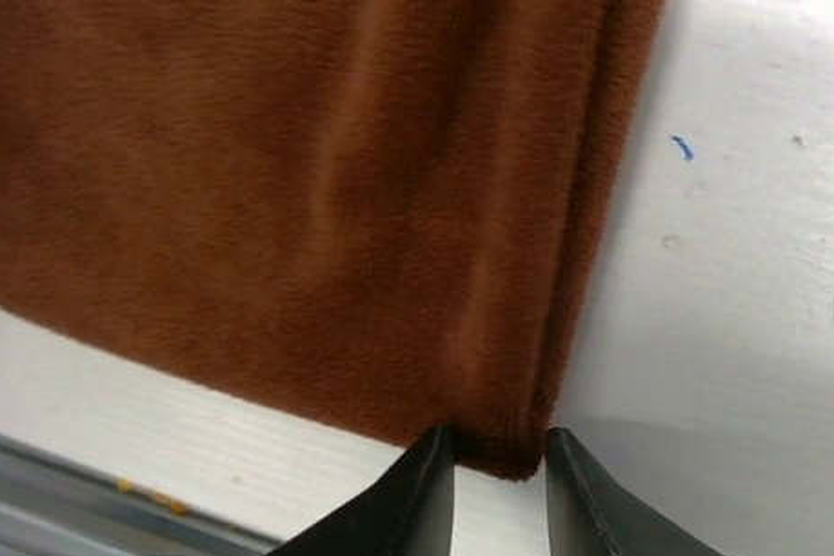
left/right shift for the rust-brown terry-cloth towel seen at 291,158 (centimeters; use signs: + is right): -4.2
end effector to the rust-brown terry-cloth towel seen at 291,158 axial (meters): 0.043
